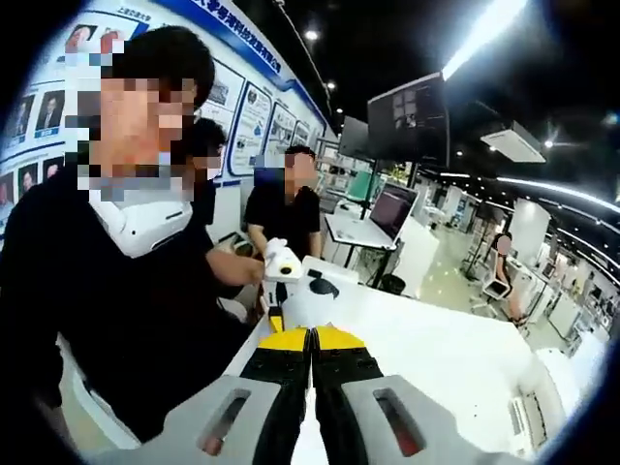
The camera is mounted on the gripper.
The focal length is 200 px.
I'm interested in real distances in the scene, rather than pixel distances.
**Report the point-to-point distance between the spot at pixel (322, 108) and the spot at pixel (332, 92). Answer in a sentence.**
The distance is about 2.1 ft.

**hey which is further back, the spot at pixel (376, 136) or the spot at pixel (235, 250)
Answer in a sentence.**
That's the spot at pixel (235, 250).

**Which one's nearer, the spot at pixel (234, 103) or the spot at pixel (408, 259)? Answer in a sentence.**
The spot at pixel (234, 103) is nearer.

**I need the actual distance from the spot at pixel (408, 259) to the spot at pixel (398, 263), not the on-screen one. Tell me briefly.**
Close to 0.4 ft.

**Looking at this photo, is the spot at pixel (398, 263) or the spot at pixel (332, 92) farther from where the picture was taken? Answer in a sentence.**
The spot at pixel (332, 92) is further away.

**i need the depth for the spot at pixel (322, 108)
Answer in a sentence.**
I'd say 13.6 ft.

